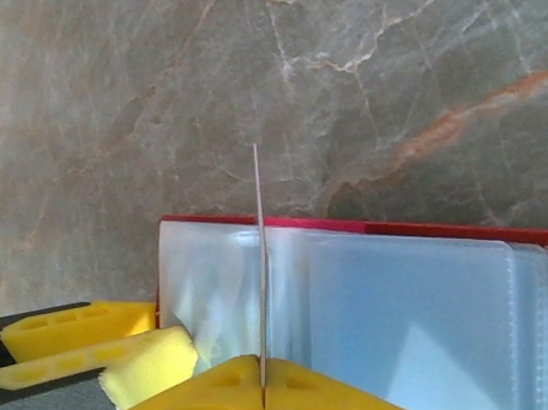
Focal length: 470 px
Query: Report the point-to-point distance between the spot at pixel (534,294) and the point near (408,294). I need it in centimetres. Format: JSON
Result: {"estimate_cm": 2.6}
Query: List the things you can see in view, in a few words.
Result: Red-edged clear plastic sleeves, thin pointed strip, yellow gripper parts, yellow foam
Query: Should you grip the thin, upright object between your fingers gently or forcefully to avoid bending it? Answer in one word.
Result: Gently
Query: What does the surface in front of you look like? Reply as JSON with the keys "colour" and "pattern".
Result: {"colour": "grey", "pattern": "marbled with pale and orange-brown veins"}
